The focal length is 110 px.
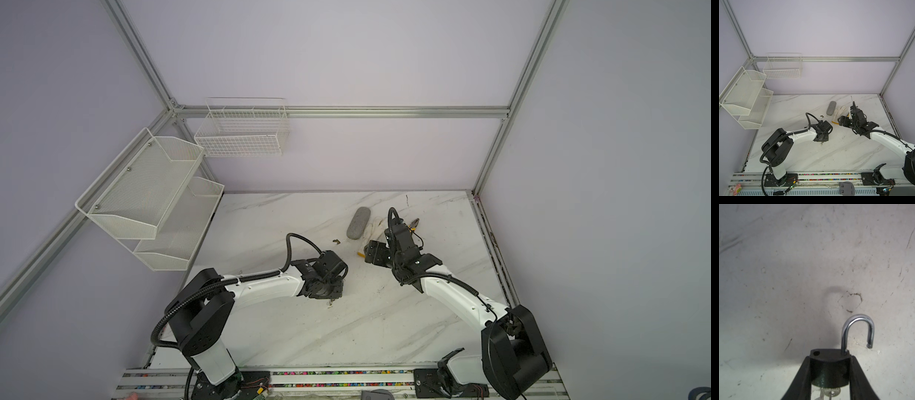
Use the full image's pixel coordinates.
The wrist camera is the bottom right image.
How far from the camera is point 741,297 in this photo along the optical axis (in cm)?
10.5

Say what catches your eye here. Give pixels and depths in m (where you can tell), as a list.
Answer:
- padlock (829, 370): 0.082 m
- shackle (844, 334): 0.086 m
- key (830, 391)

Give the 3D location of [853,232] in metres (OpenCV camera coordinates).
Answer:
(0.034, -0.060, 0.098)

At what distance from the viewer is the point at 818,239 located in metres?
0.098

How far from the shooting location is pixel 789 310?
0.107 m

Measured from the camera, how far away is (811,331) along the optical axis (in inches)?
4.34

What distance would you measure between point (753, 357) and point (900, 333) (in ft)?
0.499

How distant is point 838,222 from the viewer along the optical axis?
0.096 meters

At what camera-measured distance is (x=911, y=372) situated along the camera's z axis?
12.0 cm

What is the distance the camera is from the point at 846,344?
0.087 meters

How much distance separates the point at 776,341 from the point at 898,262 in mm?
141

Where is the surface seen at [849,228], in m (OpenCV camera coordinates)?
(0.030, -0.063, 0.097)

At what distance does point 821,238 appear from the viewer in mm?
98

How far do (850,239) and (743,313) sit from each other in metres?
0.115

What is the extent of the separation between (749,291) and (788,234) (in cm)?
5.7

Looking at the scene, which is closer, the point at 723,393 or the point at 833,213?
the point at 833,213

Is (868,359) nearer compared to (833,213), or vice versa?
(833,213)
